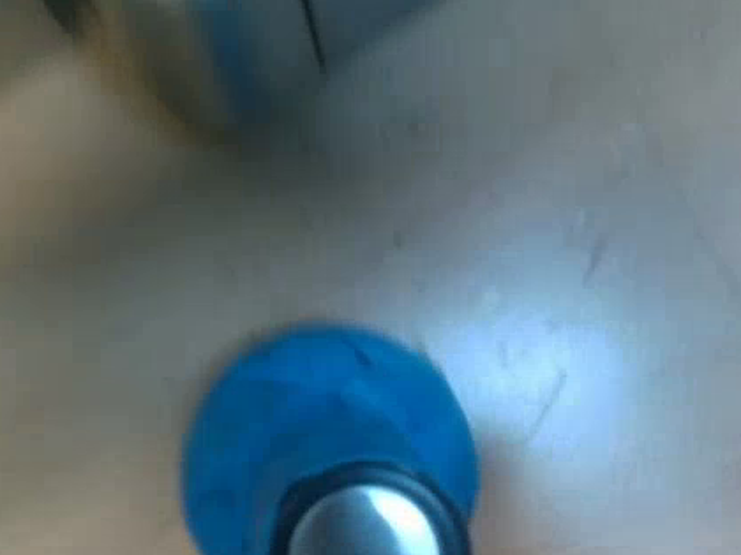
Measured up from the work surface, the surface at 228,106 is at 0.9 inches.
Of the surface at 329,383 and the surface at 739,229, the surface at 739,229 is lower.
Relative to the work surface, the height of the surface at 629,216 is 0.0 inches.
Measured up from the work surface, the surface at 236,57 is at 1.4 inches.
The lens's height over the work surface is 7.2 inches.
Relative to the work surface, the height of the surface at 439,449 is 0.8 inches.
